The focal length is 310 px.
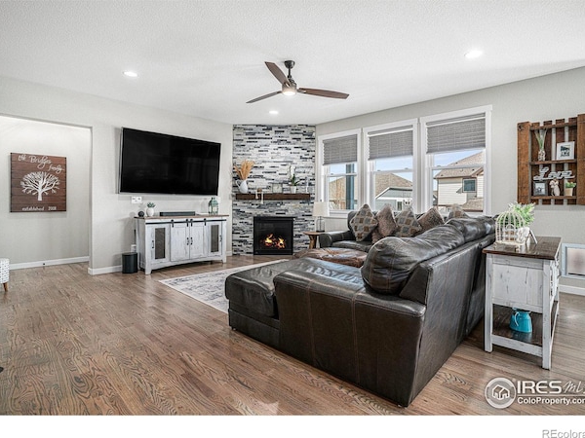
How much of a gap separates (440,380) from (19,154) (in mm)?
6746

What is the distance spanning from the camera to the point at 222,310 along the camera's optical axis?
3.18 m

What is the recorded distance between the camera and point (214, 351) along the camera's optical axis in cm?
231

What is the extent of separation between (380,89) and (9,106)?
5.01 m

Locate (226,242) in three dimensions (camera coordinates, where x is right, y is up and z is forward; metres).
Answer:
(-1.36, -0.49, 6.46)

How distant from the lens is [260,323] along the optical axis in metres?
2.43

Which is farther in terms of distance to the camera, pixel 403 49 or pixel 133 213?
pixel 133 213

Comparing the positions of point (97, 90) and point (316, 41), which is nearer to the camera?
point (316, 41)

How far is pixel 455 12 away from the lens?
8.66 ft

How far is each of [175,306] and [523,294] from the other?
312 centimetres

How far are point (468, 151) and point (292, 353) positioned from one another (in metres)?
4.16

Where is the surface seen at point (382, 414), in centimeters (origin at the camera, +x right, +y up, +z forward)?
(46, -100, 161)

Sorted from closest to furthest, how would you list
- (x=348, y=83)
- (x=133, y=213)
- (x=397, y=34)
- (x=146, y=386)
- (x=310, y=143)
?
(x=146, y=386)
(x=397, y=34)
(x=348, y=83)
(x=133, y=213)
(x=310, y=143)

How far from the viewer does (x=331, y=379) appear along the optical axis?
1.94 m

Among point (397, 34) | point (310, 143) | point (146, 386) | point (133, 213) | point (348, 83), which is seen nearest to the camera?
point (146, 386)

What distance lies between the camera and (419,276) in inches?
63.7

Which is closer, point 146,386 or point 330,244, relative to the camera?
point 146,386

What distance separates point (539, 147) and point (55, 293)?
6365 mm

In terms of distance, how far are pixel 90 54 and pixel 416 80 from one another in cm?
393

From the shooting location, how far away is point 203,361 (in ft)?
7.10

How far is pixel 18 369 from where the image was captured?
2.05m

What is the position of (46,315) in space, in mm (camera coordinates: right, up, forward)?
(-2401, -946, 3051)

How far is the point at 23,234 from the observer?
210 inches
